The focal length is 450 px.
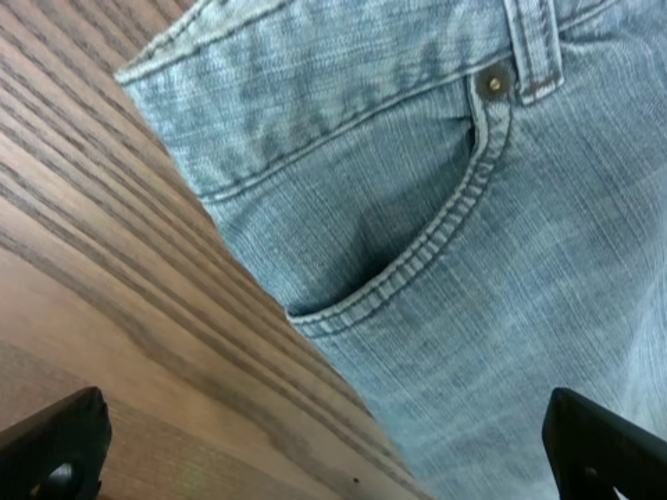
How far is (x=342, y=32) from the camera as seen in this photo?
5.07 inches

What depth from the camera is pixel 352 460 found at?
0.223 metres

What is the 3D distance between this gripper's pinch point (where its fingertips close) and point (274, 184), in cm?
7.6

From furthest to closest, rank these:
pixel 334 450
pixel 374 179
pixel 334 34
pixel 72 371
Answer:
pixel 334 450 > pixel 72 371 > pixel 374 179 > pixel 334 34

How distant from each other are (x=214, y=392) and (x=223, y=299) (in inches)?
1.93

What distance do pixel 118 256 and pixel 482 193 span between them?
0.131 metres

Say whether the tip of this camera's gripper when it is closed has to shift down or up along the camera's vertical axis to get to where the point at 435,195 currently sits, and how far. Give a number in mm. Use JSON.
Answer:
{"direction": "up", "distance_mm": 53}

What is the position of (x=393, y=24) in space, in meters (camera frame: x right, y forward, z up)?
(0.017, 0.130, 0.065)

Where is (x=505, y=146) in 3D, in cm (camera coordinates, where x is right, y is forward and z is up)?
(5.6, 14.8, 3.4)

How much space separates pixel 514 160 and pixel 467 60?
0.036m

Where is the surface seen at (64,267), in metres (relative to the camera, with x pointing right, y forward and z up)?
(-0.099, 0.164, -0.006)

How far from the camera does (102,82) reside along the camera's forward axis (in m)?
0.136

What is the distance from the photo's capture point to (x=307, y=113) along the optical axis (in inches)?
5.40

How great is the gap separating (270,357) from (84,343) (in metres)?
0.075

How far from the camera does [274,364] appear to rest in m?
0.191

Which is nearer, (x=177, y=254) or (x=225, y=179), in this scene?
(x=225, y=179)

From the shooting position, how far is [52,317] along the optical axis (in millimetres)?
173

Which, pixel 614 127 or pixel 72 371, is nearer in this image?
pixel 614 127

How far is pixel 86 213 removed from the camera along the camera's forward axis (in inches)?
6.10

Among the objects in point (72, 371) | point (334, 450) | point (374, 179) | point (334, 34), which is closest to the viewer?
point (334, 34)

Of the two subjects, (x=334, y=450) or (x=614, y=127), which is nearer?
(x=614, y=127)

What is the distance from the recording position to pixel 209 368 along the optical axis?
190mm

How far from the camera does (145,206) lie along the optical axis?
155 millimetres

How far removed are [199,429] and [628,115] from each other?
8.32 inches

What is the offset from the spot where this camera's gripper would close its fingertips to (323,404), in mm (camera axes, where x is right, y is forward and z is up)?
(-3, 109, -36)

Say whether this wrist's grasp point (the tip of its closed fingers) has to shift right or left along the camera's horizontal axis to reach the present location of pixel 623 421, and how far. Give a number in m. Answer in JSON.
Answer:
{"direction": "right", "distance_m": 0.051}

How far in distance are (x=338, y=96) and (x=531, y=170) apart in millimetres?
70
